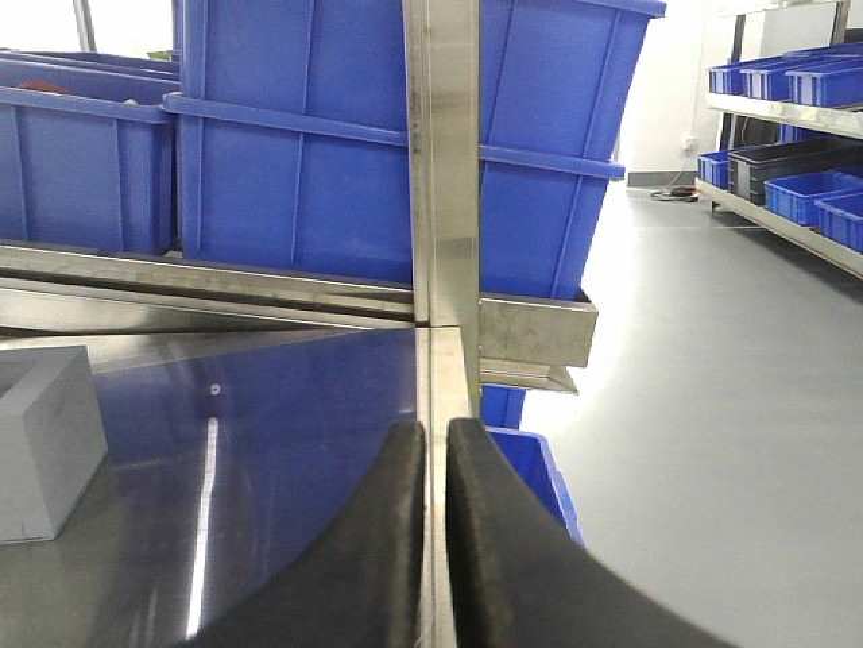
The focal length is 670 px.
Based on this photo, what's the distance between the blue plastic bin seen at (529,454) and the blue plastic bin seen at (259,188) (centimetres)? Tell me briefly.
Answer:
Roughly 72.5 centimeters in a straight line.
